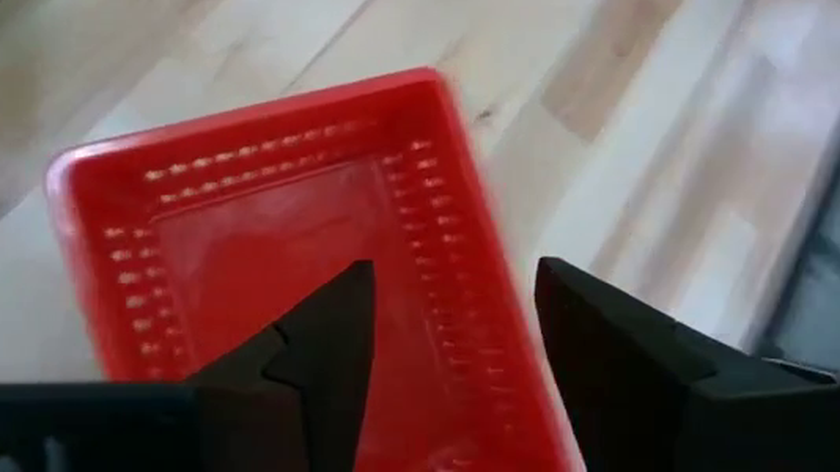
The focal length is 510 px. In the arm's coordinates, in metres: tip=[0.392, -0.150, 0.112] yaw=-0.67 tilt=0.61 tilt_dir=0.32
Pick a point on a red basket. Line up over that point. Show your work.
Red basket: pixel (219, 210)
Going straight down, the gripper lands at: (336, 278)
Gap right in the picture ≈ -0.048 m
Gap up in the picture ≈ 0.027 m
Picture right, in the arm's axes = (cos(yaw), sin(yaw)) = (cos(-0.67), sin(-0.67)) = (0.784, -0.621)
Picture up, in the arm's axes = (-sin(yaw), cos(yaw)) = (0.621, 0.784)
Move = gap right × picture right + gap up × picture up = -0.048 × (0.784, -0.621) + 0.027 × (0.621, 0.784) = (-0.021, 0.051) m
Goal = tip + move = (0.392, -0.150) + (-0.021, 0.051) = (0.371, -0.099) m
Distance to move = √((-0.021)² + 0.051²) = 0.055 m
Lined up before the move (within 0.02 m)? 0.055 ≥ 0.02, so no
